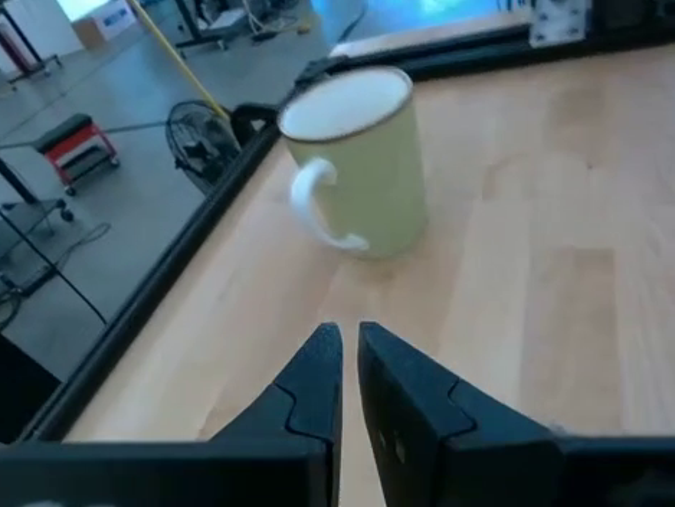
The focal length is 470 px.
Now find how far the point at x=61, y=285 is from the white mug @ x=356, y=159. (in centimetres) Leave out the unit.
223.8
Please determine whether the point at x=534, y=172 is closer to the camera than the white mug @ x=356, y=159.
no
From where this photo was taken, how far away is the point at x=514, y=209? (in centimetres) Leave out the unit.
36.9
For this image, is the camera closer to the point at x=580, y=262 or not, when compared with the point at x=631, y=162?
yes
